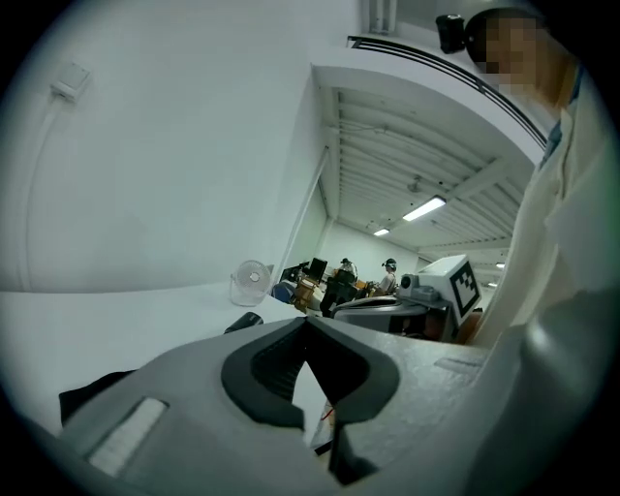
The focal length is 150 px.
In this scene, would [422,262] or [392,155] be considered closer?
[392,155]

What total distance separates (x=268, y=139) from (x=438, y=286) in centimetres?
103.7

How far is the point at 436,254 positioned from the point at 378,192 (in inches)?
134.97

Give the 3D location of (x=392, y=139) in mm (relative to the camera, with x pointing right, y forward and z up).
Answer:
(1075, 1421, 1322)

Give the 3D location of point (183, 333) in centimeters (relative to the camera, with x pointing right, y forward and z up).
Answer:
(-31.2, 27.6, -22.3)

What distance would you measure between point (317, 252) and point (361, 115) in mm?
3796

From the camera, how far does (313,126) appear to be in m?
1.240

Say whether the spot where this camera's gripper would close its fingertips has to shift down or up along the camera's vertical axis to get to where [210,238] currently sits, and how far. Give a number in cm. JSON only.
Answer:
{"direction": "up", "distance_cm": 9.3}

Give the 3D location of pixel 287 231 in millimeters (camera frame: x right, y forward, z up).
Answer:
(-216, 1679, 180)

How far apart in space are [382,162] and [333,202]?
6.656 feet

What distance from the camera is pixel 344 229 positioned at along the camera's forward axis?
4701mm

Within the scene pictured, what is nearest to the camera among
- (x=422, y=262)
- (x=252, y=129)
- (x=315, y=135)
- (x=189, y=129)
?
(x=189, y=129)

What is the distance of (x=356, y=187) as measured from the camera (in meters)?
3.005

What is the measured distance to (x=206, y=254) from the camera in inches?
26.73

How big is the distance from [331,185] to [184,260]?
303.2 centimetres

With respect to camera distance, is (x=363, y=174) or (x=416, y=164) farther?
(x=363, y=174)

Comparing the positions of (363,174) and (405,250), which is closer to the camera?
(363,174)

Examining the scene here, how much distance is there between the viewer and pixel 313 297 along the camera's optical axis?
2.911 meters

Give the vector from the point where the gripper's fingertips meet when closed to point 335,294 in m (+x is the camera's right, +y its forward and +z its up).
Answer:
(0.467, 2.138, -0.722)

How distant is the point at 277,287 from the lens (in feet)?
5.415

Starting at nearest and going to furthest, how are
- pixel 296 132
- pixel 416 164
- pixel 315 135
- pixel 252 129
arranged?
pixel 252 129
pixel 296 132
pixel 315 135
pixel 416 164

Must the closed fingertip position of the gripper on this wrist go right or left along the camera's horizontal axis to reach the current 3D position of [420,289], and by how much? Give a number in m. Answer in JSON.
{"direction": "right", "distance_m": 0.139}

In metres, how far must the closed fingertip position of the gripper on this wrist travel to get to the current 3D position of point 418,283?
0.159

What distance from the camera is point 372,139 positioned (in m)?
1.564

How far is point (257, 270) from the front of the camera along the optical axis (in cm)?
57.0

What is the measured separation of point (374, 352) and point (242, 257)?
107.4 centimetres

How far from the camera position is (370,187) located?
2777 mm
